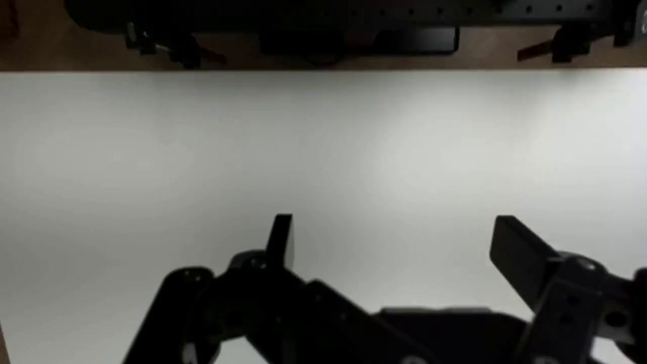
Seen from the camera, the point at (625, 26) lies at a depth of 0.454 metres.
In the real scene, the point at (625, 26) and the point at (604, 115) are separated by 0.107 metres, point to point.
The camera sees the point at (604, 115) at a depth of 0.476 metres.
